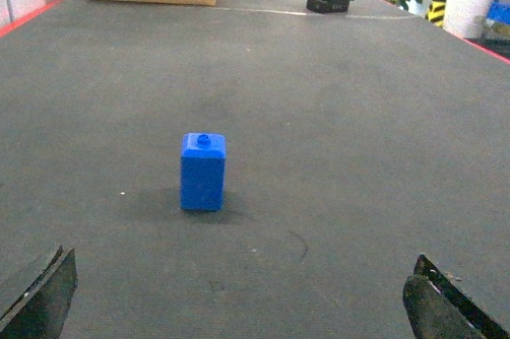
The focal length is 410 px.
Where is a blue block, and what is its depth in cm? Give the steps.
Location: (202, 149)
Endpoints: (202, 209), (204, 134)
Size in pixels = √((204 - 202)² + (209 - 134)²) = 75 px
True size ≈ 8.2 cm
Depth = focal length × true size / size in pixels = 410 × 8.2 / 75 = 44.8 cm
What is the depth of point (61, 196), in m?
0.469
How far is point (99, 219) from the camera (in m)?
0.436
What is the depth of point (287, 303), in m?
0.350
